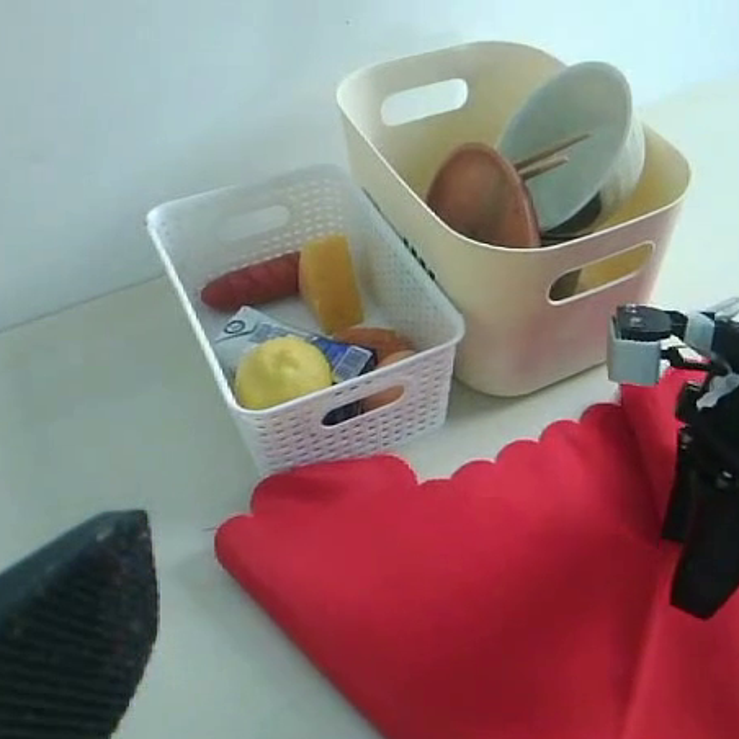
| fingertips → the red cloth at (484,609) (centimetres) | 34.7 |
